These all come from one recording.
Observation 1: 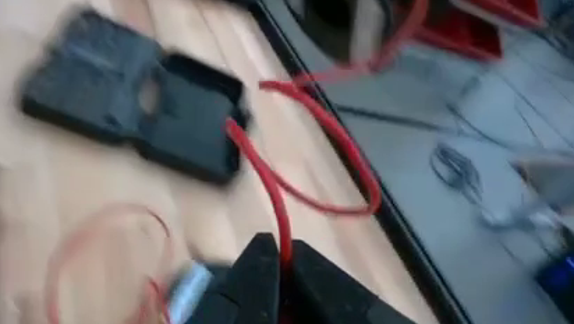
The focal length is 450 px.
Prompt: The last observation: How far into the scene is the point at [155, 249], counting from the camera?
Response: 0.31 metres

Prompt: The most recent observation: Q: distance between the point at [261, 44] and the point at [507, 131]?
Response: 3.54 metres

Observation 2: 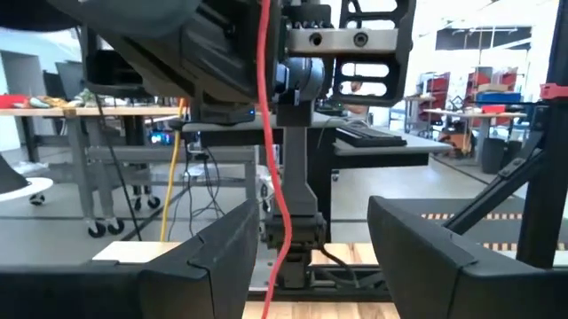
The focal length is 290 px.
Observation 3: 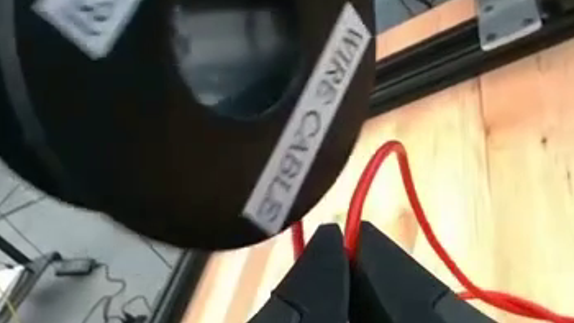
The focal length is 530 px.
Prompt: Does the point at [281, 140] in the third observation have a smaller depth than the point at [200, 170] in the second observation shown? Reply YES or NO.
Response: YES

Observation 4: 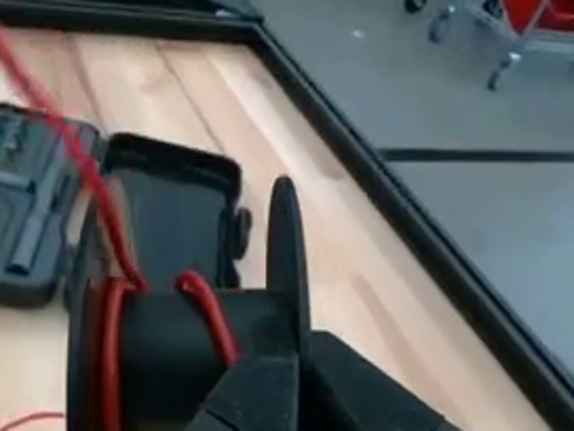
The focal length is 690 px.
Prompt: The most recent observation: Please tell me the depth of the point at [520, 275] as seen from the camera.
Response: 1.96 metres

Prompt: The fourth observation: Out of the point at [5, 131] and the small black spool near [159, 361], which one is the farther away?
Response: the point at [5, 131]

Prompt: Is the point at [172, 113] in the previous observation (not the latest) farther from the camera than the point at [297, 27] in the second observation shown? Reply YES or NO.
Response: NO

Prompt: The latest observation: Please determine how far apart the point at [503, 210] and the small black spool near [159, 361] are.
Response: 2.21 metres

